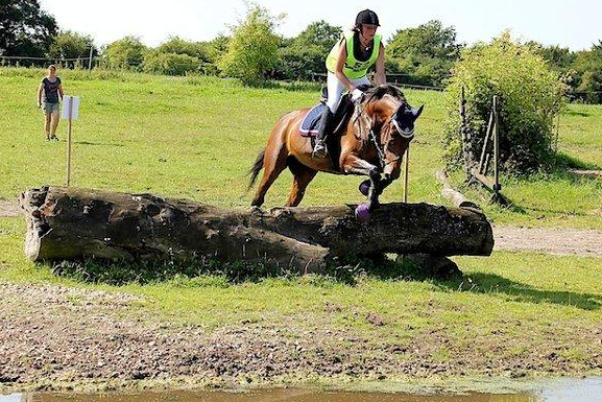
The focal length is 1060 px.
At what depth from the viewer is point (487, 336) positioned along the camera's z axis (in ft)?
35.6

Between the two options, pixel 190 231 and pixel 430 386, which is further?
pixel 190 231

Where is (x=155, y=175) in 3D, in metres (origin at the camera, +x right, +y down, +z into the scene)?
(-3.22, -0.56, 23.65)

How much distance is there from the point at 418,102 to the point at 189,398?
109 feet

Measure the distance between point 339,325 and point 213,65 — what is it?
202 ft

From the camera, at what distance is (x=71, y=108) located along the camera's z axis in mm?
16624

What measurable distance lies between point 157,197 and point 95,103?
77.4ft

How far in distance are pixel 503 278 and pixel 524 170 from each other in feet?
37.6

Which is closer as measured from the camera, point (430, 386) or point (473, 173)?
point (430, 386)

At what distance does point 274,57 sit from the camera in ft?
170

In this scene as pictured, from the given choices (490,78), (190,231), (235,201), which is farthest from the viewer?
(490,78)

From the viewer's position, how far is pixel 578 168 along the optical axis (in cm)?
2735

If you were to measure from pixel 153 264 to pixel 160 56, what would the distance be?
68387 millimetres

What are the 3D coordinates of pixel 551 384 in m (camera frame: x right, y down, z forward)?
(2.23, 1.63, 9.50)

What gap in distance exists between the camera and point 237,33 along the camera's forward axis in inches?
2043

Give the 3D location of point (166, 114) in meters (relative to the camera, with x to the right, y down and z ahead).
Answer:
(-4.50, -2.89, 35.49)

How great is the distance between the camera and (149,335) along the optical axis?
10074 millimetres

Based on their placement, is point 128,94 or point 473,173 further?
point 128,94

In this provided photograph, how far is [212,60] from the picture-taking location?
7374 cm

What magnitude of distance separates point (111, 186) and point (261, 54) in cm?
2933

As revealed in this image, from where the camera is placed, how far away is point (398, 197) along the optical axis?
22.6 m

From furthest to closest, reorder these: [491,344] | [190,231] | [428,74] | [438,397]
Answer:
1. [428,74]
2. [190,231]
3. [491,344]
4. [438,397]

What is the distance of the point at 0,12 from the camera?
3049 inches
